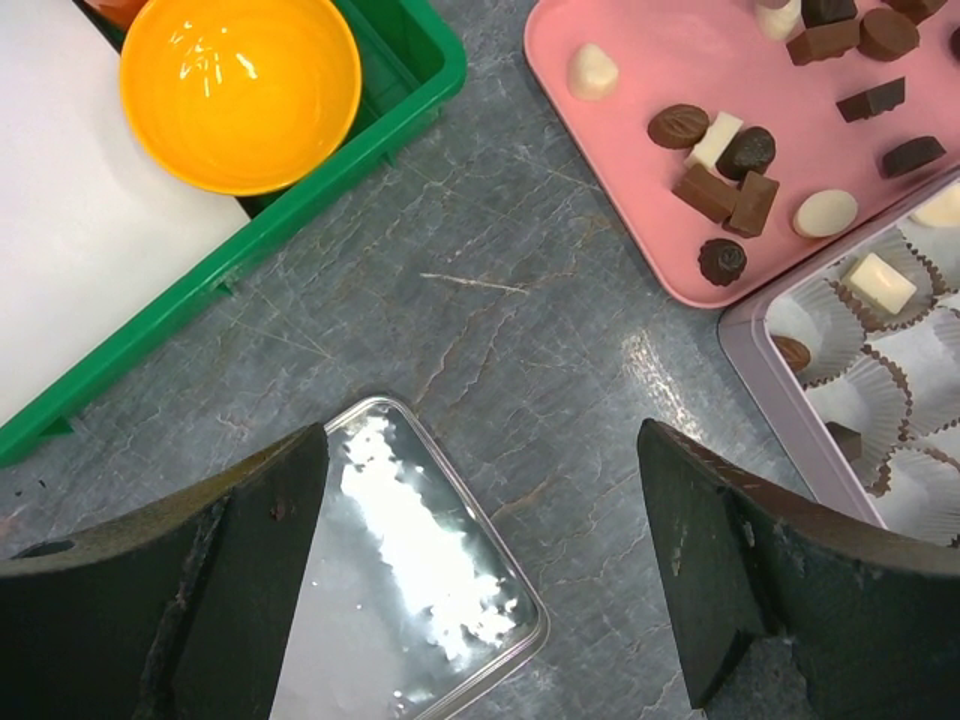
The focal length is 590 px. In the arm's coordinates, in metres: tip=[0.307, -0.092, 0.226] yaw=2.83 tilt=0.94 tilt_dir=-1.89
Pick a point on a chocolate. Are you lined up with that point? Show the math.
Chocolate: at (735, 167)
Where the gripper would land, going straight down: (481, 412)
Gap right in the image: about 0.156 m
Gap up in the image: about 0.150 m
Image right, in the arm's axes = (cos(yaw), sin(yaw)) = (cos(2.83), sin(2.83)) = (-0.952, 0.307)
Image up, in the arm's axes = (-sin(yaw), cos(yaw)) = (-0.307, -0.952)
Move = gap right * image right + gap up * image up = 0.156 * (-0.952, 0.307) + 0.150 * (-0.307, -0.952) = (-0.195, -0.095) m
Target = tip + move = (0.307, -0.092) + (-0.195, -0.095) = (0.112, -0.187) m
Length of the move = sqrt((-0.195)^2 + (-0.095)^2) = 0.217 m
Lined up (within 0.02 m)? 0.217 >= 0.02, so no
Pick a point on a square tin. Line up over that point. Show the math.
Square tin: at (768, 393)
Where the gripper would land, going straight down: (481, 412)
Gap right in the image: about 0.170 m
Gap up in the image: about 0.011 m
Image right, in the arm's axes = (cos(yaw), sin(yaw)) = (cos(2.83), sin(2.83)) = (-0.952, 0.307)
Image up, in the arm's axes = (-sin(yaw), cos(yaw)) = (-0.307, -0.952)
Move = gap right * image right + gap up * image up = 0.170 * (-0.952, 0.307) + 0.011 * (-0.307, -0.952) = (-0.165, 0.042) m
Target = tip + move = (0.307, -0.092) + (-0.165, 0.042) = (0.142, -0.050) m
Length of the move = sqrt((-0.165)^2 + 0.042^2) = 0.170 m
Lined up already (within 0.02 m)? 0.170 >= 0.02, so no
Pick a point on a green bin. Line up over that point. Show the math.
Green bin: at (413, 68)
Where the gripper would land, going straight down: (481, 412)
Gap right in the image: about -0.041 m
Gap up in the image: about 0.206 m
Image right, in the arm's axes = (cos(yaw), sin(yaw)) = (cos(2.83), sin(2.83)) = (-0.952, 0.307)
Image up, in the arm's axes = (-sin(yaw), cos(yaw)) = (-0.307, -0.952)
Move = gap right * image right + gap up * image up = -0.041 * (-0.952, 0.307) + 0.206 * (-0.307, -0.952) = (-0.024, -0.209) m
Target = tip + move = (0.307, -0.092) + (-0.024, -0.209) = (0.283, -0.301) m
Length of the move = sqrt((-0.024)^2 + (-0.209)^2) = 0.210 m
Lined up already (within 0.02 m)? 0.210 >= 0.02, so no
